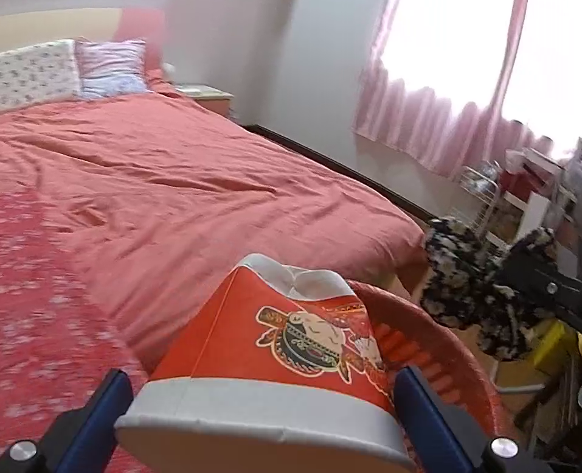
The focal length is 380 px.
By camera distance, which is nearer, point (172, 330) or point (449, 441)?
point (449, 441)

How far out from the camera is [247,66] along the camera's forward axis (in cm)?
285.0

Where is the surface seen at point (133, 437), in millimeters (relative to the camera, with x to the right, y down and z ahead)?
(-39, 50, 78)

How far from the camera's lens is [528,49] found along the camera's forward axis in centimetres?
163.1

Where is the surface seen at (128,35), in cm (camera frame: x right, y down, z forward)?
(-96.8, -127.8, 192.0)

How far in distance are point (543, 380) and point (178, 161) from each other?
1784 millimetres

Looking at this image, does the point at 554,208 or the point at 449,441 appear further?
the point at 554,208

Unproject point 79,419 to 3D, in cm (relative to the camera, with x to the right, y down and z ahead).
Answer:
(-5.1, 4.3, 7.2)

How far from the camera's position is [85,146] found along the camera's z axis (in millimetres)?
1211

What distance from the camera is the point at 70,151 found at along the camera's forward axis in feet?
3.806

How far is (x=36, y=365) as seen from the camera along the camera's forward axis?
0.206 metres

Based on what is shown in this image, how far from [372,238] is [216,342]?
977mm

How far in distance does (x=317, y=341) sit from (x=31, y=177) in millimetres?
1174

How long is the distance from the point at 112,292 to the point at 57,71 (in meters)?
1.666

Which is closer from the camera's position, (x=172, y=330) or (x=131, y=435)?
(x=131, y=435)

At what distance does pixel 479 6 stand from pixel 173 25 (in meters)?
1.974

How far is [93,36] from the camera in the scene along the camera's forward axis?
1.749m

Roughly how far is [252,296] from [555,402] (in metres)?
1.365

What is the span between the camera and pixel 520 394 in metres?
1.231

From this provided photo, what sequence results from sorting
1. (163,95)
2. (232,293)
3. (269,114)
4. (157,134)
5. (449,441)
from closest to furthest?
1. (449,441)
2. (232,293)
3. (157,134)
4. (163,95)
5. (269,114)

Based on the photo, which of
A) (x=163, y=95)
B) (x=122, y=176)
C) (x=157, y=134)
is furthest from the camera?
(x=163, y=95)

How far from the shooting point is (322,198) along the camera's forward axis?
115.3 cm

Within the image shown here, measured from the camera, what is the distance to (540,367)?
4.541 feet
